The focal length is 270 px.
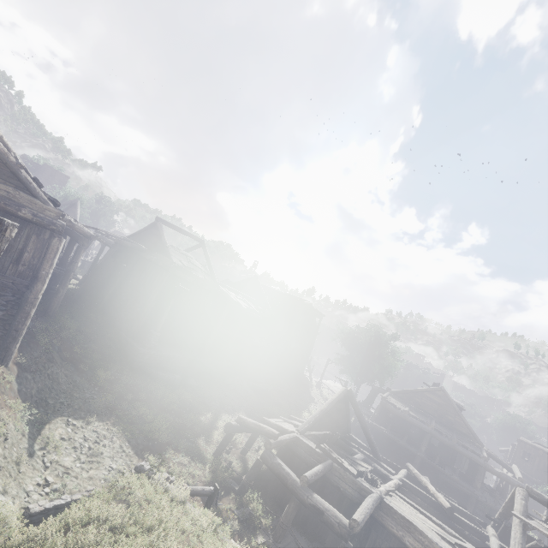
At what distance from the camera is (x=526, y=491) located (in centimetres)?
1268

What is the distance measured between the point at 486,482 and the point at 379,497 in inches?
2218

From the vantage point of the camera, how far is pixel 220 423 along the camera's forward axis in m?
17.6

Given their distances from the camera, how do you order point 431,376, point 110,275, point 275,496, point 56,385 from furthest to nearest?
point 431,376 > point 110,275 > point 275,496 > point 56,385

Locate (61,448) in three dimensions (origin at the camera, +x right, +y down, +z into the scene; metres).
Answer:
(-7.67, 6.28, 9.88)

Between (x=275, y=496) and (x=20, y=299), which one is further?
(x=275, y=496)

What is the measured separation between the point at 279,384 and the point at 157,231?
2070 centimetres

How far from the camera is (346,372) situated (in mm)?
40531

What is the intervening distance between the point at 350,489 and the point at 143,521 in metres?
10.3

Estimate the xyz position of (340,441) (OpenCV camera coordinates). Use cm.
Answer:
(426, 1074, 1758)

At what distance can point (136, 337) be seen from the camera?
767 inches

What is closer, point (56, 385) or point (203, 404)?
point (56, 385)

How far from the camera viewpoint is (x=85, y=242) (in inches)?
618

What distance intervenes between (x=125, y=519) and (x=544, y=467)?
128ft

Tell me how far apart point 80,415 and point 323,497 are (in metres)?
11.4

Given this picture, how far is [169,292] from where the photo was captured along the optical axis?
67.9 ft

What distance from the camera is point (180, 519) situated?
5.90 m

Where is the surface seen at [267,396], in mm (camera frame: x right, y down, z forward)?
(-610, 11592, 26031)

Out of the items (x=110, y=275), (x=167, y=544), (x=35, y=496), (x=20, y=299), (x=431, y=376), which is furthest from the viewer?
(x=431, y=376)

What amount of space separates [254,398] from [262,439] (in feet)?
16.4

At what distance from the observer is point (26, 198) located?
32.1ft

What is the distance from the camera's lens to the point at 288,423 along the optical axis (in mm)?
17484
